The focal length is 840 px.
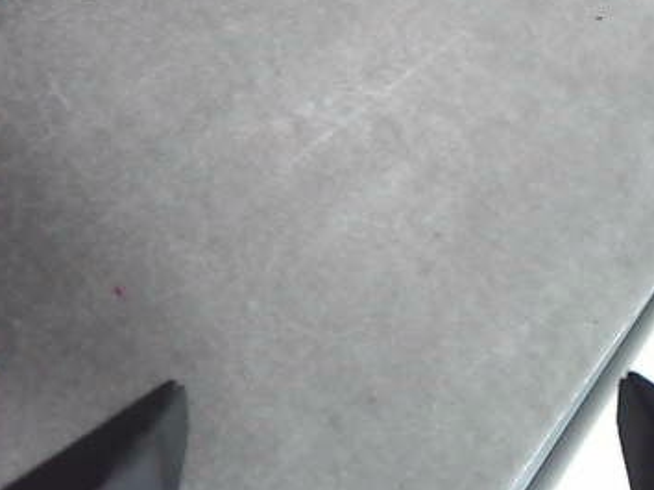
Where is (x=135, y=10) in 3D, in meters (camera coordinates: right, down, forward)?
(-0.072, -0.089, 0.322)

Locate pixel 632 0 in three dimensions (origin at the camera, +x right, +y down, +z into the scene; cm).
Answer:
(16.2, -13.0, 42.9)

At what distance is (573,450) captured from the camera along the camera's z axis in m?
0.32

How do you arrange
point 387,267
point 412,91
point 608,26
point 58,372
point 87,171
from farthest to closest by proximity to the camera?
point 608,26 > point 412,91 > point 387,267 > point 87,171 > point 58,372

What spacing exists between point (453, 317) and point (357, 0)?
0.14m

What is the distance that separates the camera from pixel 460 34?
0.38 m

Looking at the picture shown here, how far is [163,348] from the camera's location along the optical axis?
0.28 m

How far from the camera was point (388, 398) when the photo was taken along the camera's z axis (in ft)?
1.00

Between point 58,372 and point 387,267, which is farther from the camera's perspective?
point 387,267

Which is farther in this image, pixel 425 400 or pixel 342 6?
pixel 342 6

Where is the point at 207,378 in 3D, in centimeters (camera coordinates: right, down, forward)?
(-3.9, 4.4, 28.6)

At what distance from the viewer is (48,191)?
0.29 meters

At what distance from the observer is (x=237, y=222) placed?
307mm

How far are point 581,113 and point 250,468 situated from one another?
0.23m

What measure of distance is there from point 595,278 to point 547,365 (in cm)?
5.0

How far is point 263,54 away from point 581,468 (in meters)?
0.20

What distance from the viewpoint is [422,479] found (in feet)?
0.98

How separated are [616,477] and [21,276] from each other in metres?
0.23

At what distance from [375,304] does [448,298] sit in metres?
0.03

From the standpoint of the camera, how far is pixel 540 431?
1.055ft

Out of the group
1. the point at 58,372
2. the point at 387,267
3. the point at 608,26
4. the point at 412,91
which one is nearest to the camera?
the point at 58,372

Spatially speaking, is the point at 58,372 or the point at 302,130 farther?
the point at 302,130

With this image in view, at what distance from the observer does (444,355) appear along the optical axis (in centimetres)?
31.8
